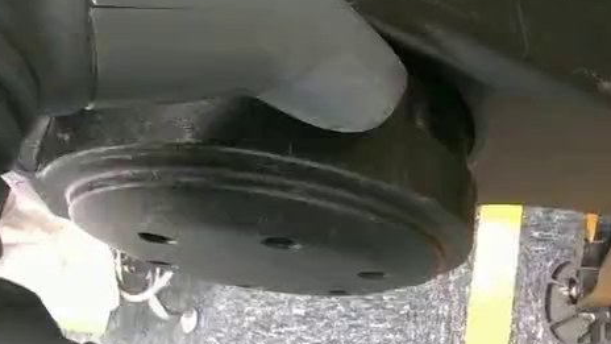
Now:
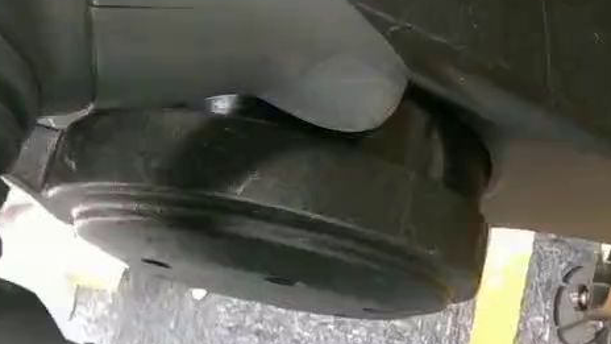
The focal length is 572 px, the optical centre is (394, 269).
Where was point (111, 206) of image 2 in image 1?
[106, 175]
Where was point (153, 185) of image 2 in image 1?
[147, 143]
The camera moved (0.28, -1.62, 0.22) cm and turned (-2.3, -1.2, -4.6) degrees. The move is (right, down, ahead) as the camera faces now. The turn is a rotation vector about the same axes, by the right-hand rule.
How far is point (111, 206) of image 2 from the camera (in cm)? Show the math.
In image 1: (106, 175)
Lens distortion: small
With the camera's turn undone = (106, 175) rotated by (2.3, 1.2, 4.6) degrees = (128, 130)
Shift in y = 130 − 206 = -76 px
Pixels from centre = 130 − 269 = -139 px
Depth = (focal length × move down − pixels from centre × move ahead) / shift = (572 × (-1.62) − (-139) × 0.22) / (-76) = (-926.64 − (-30.58)) / (-76) = -896.06 / (-76) = 11.8 cm
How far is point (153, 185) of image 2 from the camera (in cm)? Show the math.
In image 1: (147, 143)
Lens distortion: small
With the camera's turn undone = (147, 143) rotated by (2.3, 1.2, 4.6) degrees = (170, 101)
Shift in y = 101 − 185 = -84 px
Pixels from centre = 101 − 269 = -168 px
Depth = (focal length × move down − pixels from centre × move ahead) / shift = (572 × (-1.62) − (-168) × 0.22) / (-84) = (-926.64 − (-36.96)) / (-84) = -889.68 / (-84) = 10.6 cm
